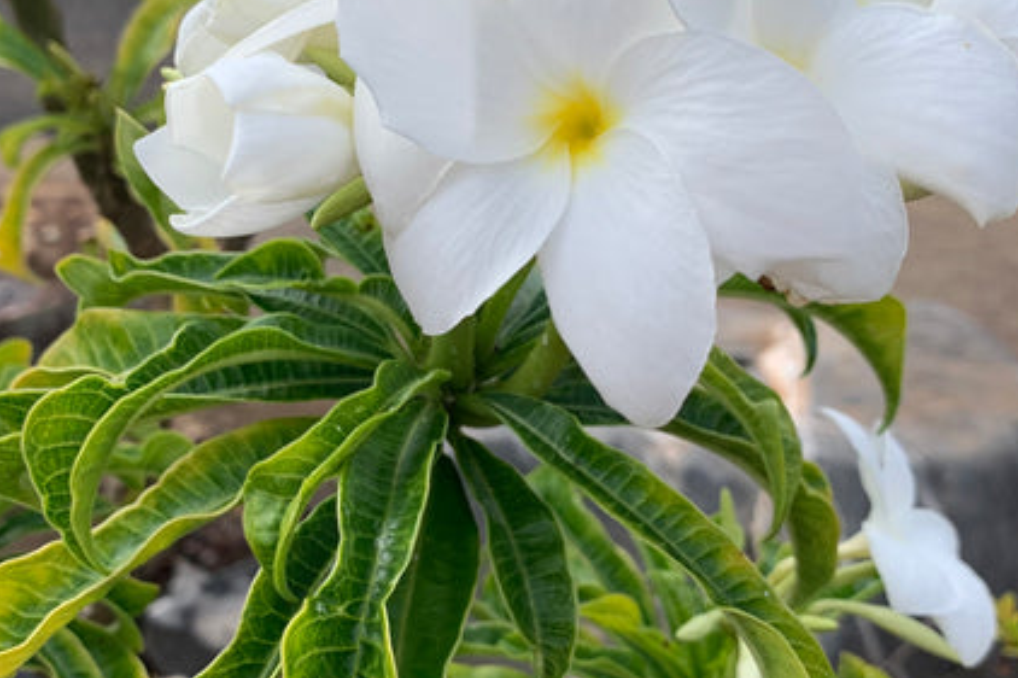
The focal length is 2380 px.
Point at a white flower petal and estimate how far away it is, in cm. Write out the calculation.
Pixel: (633, 281)
Opposite edges: (613, 131), (650, 425)
Span in pixels = sqrt((650 - 613)**2 + (425 - 131)**2) = 296 px
Real span ~ 6.2 cm
Distance from the camera = focal length * real span / span in pixels = 2380 * 6.2 / 296 = 49.9 cm
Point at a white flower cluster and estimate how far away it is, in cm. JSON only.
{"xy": [616, 68], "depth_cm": 50.7}
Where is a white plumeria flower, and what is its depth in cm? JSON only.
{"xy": [584, 138], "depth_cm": 52.0}
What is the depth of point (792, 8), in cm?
50.9
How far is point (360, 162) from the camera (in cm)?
52.2
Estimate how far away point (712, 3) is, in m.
0.50
